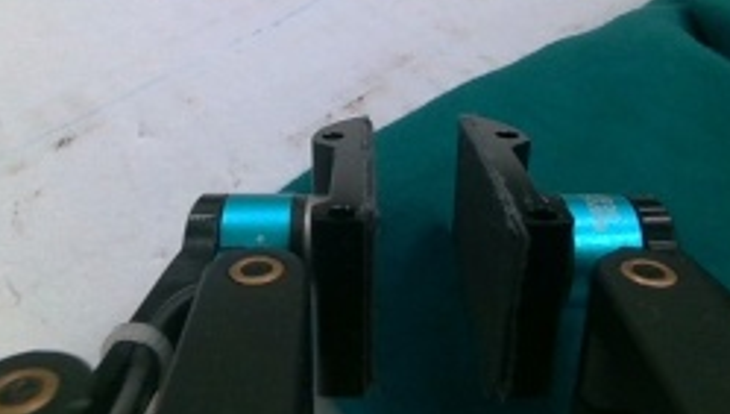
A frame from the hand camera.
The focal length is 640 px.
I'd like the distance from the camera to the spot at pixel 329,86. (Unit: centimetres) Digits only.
17.5
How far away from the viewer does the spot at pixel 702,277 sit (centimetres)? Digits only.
7.2
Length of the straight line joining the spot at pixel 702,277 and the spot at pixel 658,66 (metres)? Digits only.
0.106
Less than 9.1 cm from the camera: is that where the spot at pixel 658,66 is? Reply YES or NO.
NO
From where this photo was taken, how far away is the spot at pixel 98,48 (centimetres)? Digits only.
17.4
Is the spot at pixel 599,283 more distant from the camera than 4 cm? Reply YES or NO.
YES
